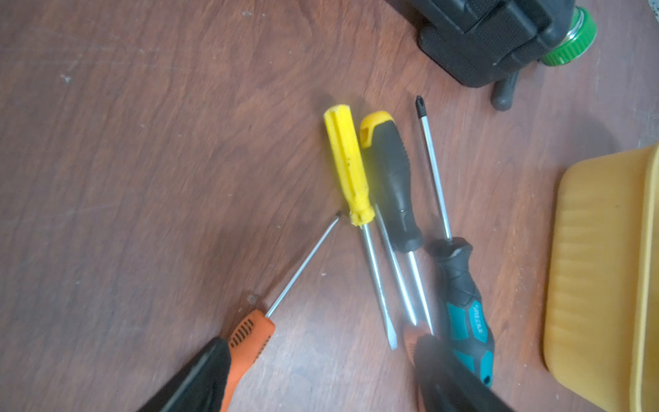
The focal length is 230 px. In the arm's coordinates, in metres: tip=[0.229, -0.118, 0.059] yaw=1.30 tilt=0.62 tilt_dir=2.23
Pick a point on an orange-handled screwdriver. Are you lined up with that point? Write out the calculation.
Orange-handled screwdriver: at (249, 332)
Where the gripper would land if it went straight down: (292, 299)
Error right in the picture ≈ -0.026 m
Error up in the picture ≈ -0.007 m
Picture right, in the arm's axes = (cos(yaw), sin(yaw)) = (cos(1.30), sin(1.30)) = (0.267, 0.964)
Picture up, in the arm's axes = (-sin(yaw), cos(yaw)) = (-0.964, 0.267)
Move = error right × picture right + error up × picture up = -0.026 × (0.267, 0.964) + (-0.007) × (-0.964, 0.267) = (0.000, -0.027) m
Target = tip + move = (0.229, -0.118) + (0.000, -0.027) = (0.229, -0.145) m
Length of the move = √(0.000² + (-0.027)²) = 0.027 m
Lined up (within 0.02 m)? 0.027 ≥ 0.02, so no
